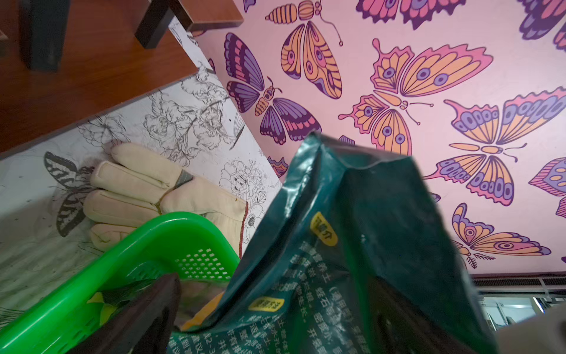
Of pixel x=203, y=37 and pixel x=365, y=30, the lower depth value goes to pixel x=365, y=30.
Measured point to point, pixel x=177, y=98 and pixel x=365, y=30 are 0.378 m apart.
The 3D distance between pixel x=469, y=193 and pixel x=212, y=213 comes to 0.552 m.
The segment joining pixel x=203, y=37 and pixel x=157, y=107 has a length of 0.271 m.
The depth of pixel x=177, y=98 is 0.381 m.
From the lens, pixel x=212, y=213 is about 0.344 m away.
Of the two, pixel x=469, y=193 and pixel x=409, y=343, the one nearest the camera is pixel x=409, y=343.
